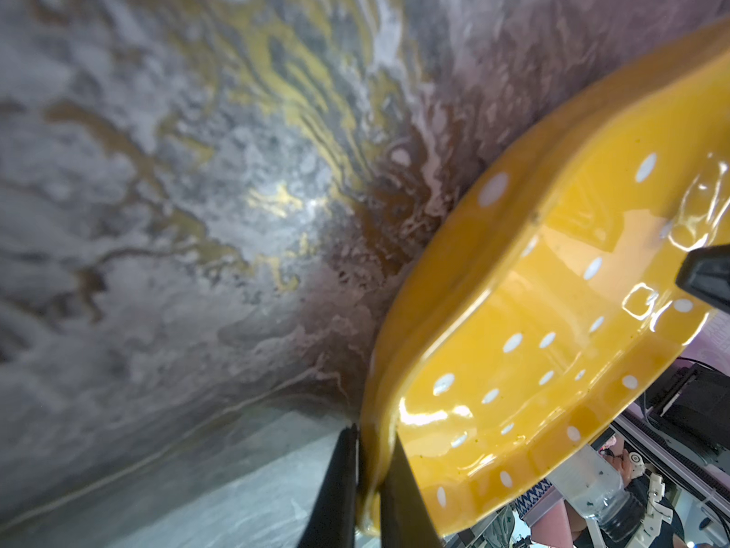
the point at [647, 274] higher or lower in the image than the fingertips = higher
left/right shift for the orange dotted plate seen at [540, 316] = right: 6.6cm
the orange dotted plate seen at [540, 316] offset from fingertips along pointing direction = 3.7cm
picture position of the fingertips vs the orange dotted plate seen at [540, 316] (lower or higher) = lower
